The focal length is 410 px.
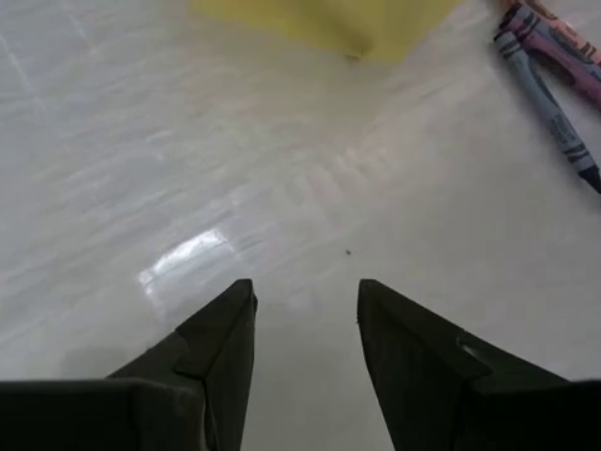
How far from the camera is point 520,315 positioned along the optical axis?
183mm

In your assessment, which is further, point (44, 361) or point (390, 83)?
point (390, 83)

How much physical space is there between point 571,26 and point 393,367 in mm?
247

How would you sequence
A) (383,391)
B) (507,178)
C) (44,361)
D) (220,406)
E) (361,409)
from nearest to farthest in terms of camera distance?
1. (220,406)
2. (383,391)
3. (44,361)
4. (361,409)
5. (507,178)

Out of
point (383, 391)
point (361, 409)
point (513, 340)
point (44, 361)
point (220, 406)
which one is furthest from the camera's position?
point (513, 340)

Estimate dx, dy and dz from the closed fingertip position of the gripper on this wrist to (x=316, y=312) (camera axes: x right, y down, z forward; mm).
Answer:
(5, 14, 50)

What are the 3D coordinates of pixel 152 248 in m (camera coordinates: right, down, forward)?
(-0.057, 0.009, 0.150)

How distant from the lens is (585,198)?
0.686 feet

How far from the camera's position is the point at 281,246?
0.537ft

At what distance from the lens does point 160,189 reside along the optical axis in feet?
0.515

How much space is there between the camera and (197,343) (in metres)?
0.069

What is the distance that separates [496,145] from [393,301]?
14.5 cm

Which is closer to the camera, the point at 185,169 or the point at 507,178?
the point at 185,169

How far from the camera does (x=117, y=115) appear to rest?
0.525ft

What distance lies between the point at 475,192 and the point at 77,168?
0.173 metres

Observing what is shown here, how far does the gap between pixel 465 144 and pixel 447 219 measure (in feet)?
0.132

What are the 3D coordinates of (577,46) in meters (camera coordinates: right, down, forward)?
(0.142, -0.092, 0.219)

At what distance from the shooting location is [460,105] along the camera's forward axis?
20.5cm

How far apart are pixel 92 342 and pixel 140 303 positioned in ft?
0.069

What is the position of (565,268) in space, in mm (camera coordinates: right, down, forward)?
(122, 20, 195)

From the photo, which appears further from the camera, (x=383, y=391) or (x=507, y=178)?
(x=507, y=178)

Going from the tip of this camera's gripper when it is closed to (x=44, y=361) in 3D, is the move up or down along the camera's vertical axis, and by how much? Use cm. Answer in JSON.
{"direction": "down", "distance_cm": 2.7}

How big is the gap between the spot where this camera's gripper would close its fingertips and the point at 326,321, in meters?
0.054

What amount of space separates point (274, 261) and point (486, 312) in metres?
0.094

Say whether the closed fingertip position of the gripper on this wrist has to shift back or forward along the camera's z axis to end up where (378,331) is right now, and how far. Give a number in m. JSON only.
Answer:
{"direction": "back", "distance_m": 0.019}

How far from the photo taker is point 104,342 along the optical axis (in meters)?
0.138

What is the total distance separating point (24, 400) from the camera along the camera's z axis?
0.110 feet
